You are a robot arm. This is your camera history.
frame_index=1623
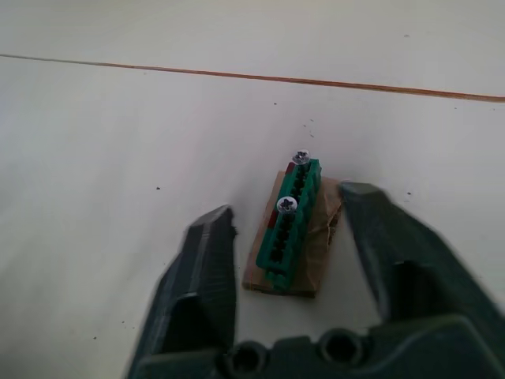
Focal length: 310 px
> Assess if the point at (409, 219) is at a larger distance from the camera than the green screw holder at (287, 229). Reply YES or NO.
NO.
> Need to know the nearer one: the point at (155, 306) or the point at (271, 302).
The point at (155, 306) is closer to the camera.
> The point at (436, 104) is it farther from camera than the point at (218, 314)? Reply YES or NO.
YES.
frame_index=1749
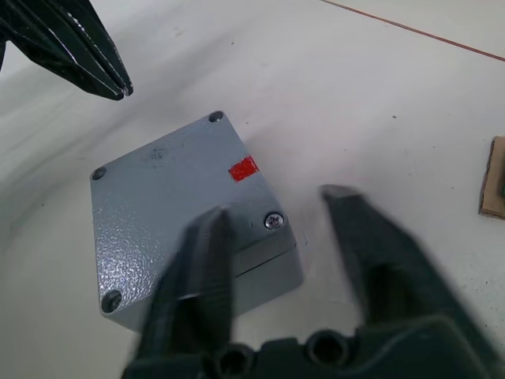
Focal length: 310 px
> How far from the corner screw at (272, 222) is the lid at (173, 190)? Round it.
Roughly 0.04 m in a straight line.
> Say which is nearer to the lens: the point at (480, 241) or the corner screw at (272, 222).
It's the corner screw at (272, 222).
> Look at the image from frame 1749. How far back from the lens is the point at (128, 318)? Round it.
0.09 m or so.
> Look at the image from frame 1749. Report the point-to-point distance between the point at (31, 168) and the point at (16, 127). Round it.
Close to 0.06 m.
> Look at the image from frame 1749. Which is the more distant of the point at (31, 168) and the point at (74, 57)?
It would be the point at (31, 168).
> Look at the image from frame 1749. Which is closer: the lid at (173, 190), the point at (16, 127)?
Should be the lid at (173, 190).
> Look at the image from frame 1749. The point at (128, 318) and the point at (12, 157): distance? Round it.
I get 0.19 m.
